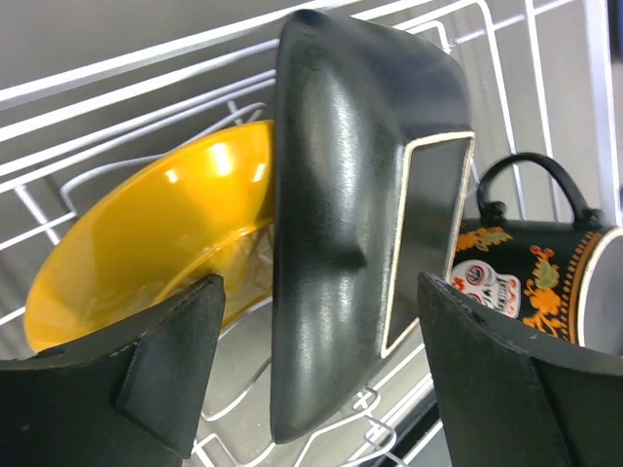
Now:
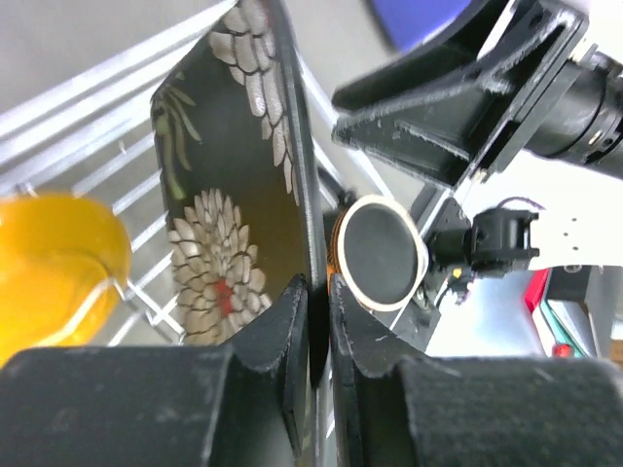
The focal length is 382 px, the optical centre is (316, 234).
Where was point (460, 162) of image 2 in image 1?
moved
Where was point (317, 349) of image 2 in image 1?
moved
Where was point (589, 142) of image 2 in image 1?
out of view
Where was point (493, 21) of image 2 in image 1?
out of view
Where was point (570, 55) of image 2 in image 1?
out of view
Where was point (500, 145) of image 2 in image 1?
out of view
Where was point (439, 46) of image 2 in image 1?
out of view
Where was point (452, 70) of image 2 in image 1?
out of view
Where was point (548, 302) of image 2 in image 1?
out of view
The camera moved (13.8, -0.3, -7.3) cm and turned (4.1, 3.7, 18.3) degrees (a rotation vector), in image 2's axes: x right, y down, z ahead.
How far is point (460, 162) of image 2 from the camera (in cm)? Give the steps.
Same point in image 1: it moved, so can't triangulate
Depth ≈ 22.2 cm
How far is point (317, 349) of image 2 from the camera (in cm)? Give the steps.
Same point in image 1: it moved, so can't triangulate
Depth ≈ 12.0 cm
